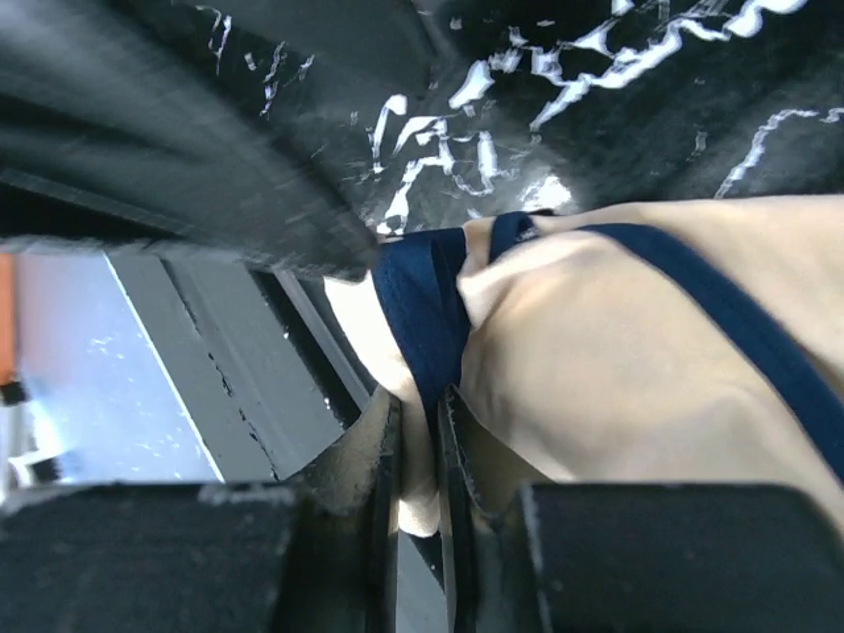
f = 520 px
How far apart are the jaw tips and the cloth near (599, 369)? about 0.050 m
